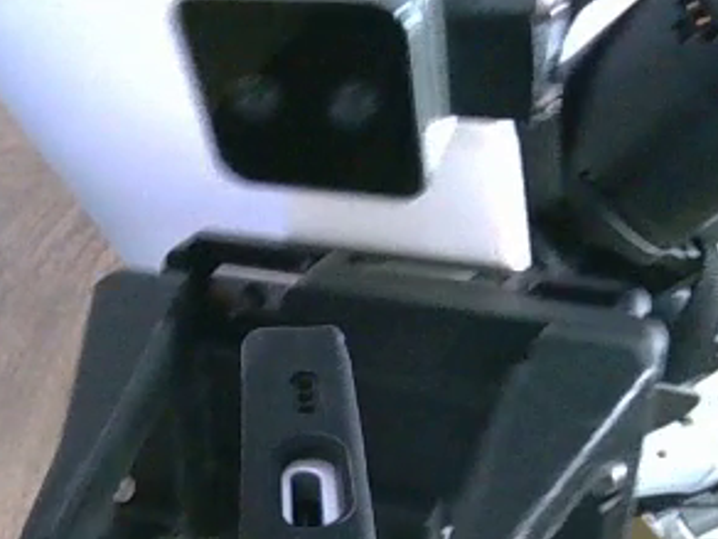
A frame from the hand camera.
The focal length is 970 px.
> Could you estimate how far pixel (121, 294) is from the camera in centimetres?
18.9 centimetres.
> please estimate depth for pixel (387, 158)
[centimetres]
17.2 centimetres.
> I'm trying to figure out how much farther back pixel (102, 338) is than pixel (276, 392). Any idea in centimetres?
7.9 centimetres.
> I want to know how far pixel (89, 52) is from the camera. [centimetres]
73.1 centimetres.
